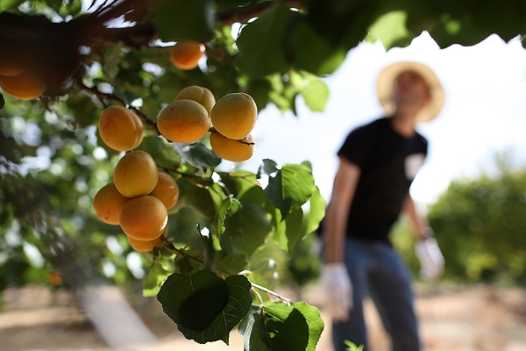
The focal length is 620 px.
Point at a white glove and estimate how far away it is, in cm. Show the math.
Position in the image: (337, 290)
Edge pixels: (332, 263), (342, 320)
Size in pixels = √((342 − 332)² + (320 − 263)²) = 58 px
True size ≈ 23.7 cm
Distance = focal length × true size / size in pixels = 620 × 23.7 / 58 = 253.3 cm
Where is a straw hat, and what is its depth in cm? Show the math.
Position in the image: (389, 88)
Edge pixels: (378, 76), (443, 101)
Size in pixels = √((443 − 378)² + (101 − 76)²) = 70 px
True size ≈ 37.4 cm
Distance = focal length × true size / size in pixels = 620 × 37.4 / 70 = 331.3 cm
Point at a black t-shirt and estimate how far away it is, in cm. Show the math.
Position in the image: (380, 176)
Edge pixels: (368, 239), (390, 118)
Size in pixels = √((390 − 368)² + (239 − 118)²) = 123 px
True size ≈ 55.7 cm
Distance = focal length × true size / size in pixels = 620 × 55.7 / 123 = 280.8 cm
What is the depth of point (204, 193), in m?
1.58
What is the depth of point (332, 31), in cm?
113.4
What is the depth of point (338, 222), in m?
2.60
